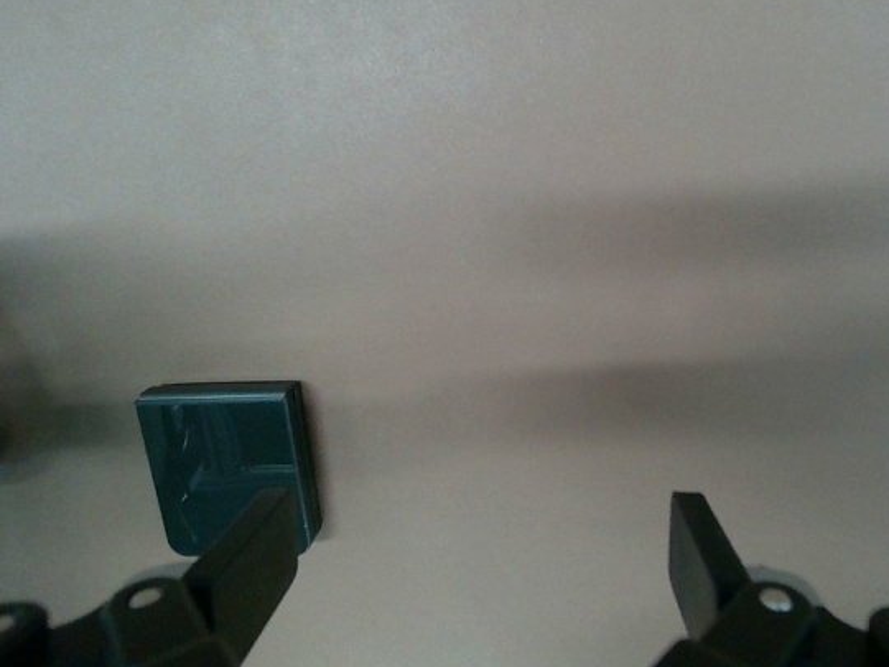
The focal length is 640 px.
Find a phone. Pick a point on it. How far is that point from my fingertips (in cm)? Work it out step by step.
Where the fingertips would meet: pixel (488, 508), depth ≈ 16.4 cm
Phone: pixel (226, 461), depth ≈ 28.8 cm
Forward = object depth - fingertip depth = 28.8 - 16.4 = 12.4 cm
Right of the fingertips ≈ -12.8 cm
Down from the fingertips ≈ 2.5 cm
Straight-line distance = √(forward² + right² + down²) = √(12.4² + (-12.8)² + 2.5²) = 18.0 cm
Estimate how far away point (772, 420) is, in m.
0.284
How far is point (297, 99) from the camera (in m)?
0.263
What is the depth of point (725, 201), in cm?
26.2
